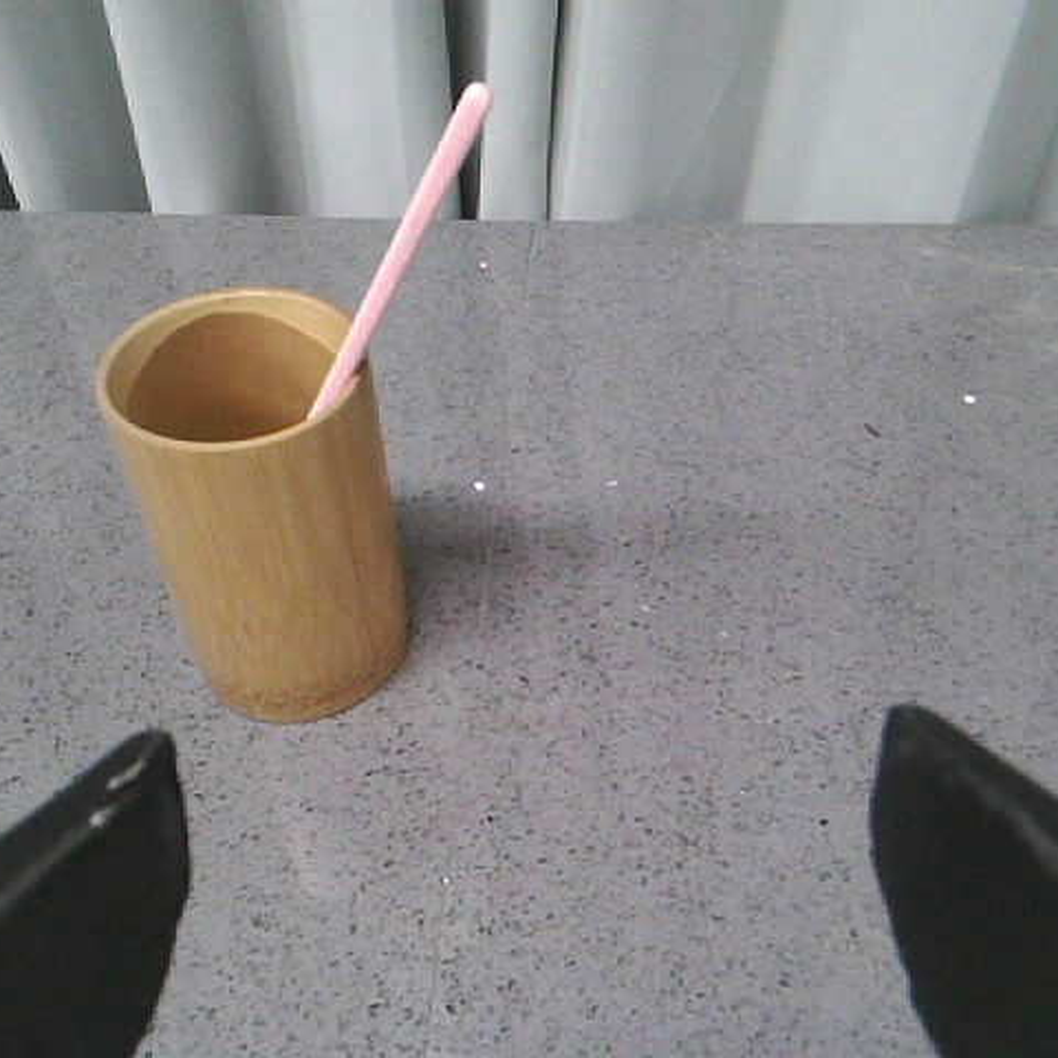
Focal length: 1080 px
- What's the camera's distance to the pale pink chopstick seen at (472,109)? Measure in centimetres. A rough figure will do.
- Its depth is about 26 centimetres.
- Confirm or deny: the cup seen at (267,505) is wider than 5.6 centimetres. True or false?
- true
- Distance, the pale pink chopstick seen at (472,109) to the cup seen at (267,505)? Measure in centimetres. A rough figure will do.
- About 12 centimetres apart.
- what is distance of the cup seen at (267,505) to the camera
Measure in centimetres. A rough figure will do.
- It's about 31 centimetres away.
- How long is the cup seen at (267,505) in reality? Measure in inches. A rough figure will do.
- It comes to about 6 inches.
